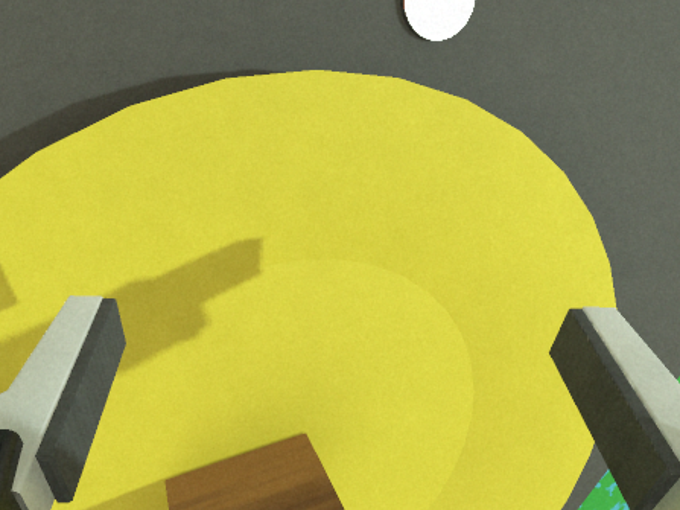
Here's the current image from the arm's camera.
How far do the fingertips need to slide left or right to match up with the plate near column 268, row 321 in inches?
0.6 to the left
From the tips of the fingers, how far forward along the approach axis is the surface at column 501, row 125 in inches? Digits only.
2.3
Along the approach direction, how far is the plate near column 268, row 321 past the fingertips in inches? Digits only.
1.4
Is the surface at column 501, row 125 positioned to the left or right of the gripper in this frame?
right
